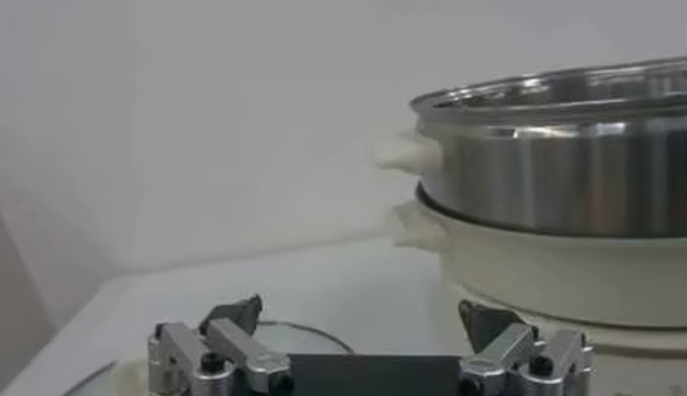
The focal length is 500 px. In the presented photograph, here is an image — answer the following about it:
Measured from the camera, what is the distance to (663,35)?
68.9 cm

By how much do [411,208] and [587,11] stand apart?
0.472 meters

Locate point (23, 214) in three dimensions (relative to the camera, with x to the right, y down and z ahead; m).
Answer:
(-0.450, 0.023, 0.697)

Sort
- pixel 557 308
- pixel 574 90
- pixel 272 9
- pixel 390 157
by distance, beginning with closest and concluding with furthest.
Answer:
pixel 557 308, pixel 390 157, pixel 574 90, pixel 272 9

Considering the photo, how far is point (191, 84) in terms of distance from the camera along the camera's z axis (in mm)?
662

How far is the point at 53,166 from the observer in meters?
0.681

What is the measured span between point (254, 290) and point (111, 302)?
0.195 metres

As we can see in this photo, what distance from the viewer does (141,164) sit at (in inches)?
26.95

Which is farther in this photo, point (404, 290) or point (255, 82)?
point (255, 82)

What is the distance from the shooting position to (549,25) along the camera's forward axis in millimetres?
675

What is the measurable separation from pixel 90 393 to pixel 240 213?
1.004ft

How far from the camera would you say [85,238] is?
70.8 cm

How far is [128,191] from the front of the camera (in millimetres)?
693

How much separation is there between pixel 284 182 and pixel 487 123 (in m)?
0.433

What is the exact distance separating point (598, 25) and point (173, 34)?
1.876ft

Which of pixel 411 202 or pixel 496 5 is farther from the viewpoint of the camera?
pixel 496 5

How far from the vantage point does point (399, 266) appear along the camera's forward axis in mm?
608

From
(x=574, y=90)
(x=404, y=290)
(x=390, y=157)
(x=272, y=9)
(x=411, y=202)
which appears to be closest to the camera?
(x=390, y=157)

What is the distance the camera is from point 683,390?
273mm

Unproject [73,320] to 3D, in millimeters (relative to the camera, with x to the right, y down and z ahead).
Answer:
(-331, 151, 611)

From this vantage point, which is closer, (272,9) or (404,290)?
(404,290)

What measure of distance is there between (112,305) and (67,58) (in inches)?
12.84

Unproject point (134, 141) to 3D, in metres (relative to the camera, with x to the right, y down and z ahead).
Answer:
(-0.285, -0.076, 0.677)
